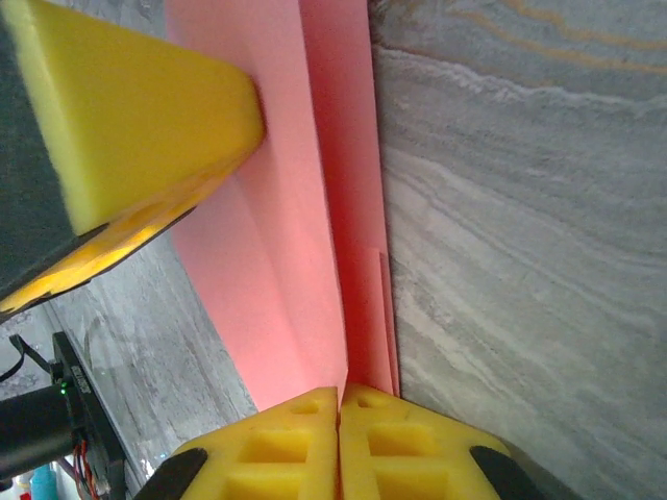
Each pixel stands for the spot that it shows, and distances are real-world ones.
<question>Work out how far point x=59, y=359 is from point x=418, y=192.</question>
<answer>about 456 millimeters</answer>
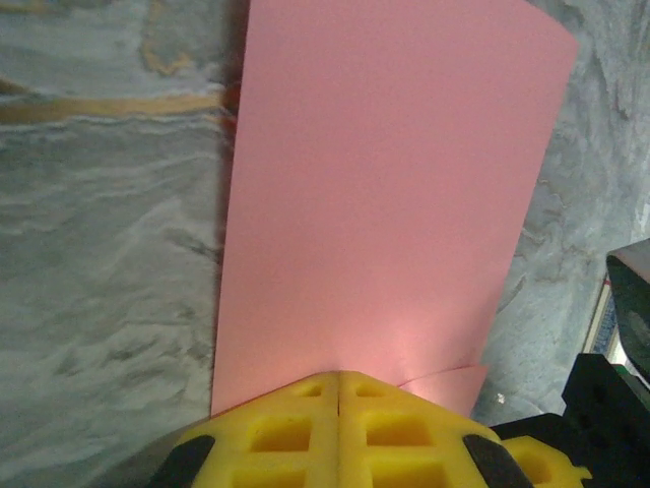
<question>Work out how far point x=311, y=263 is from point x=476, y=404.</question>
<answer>about 124 millimeters</answer>
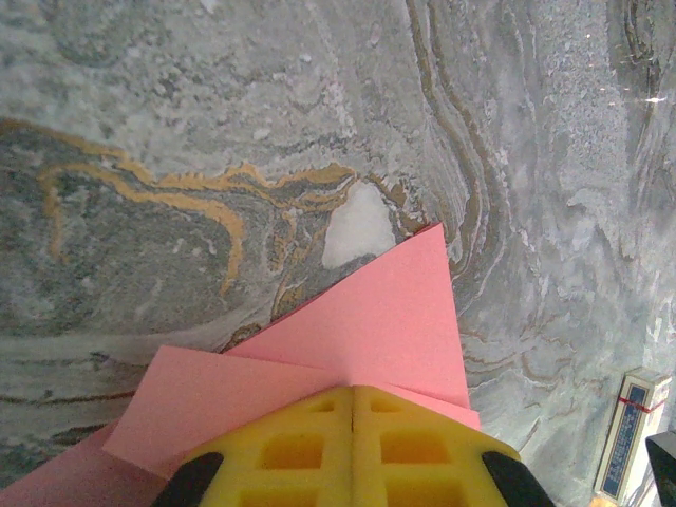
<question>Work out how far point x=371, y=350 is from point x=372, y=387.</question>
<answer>about 8 millimeters</answer>
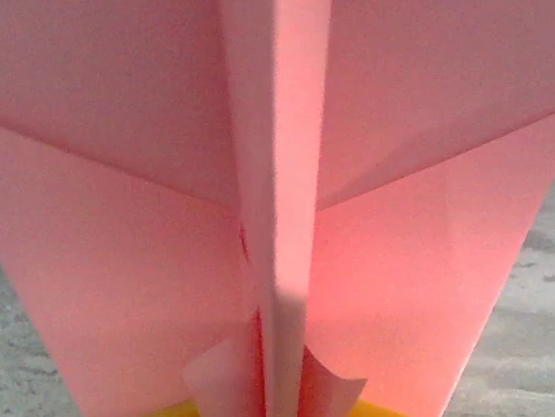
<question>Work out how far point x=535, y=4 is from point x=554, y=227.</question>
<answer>about 37 millimeters</answer>
